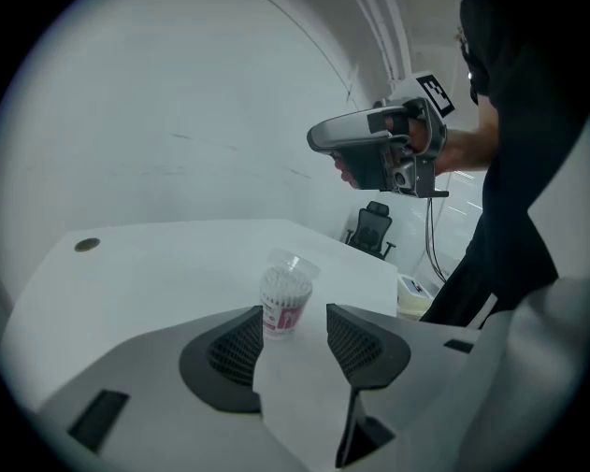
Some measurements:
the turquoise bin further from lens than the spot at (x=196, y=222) Turquoise bin not found
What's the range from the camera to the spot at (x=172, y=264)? Around 0.213 meters
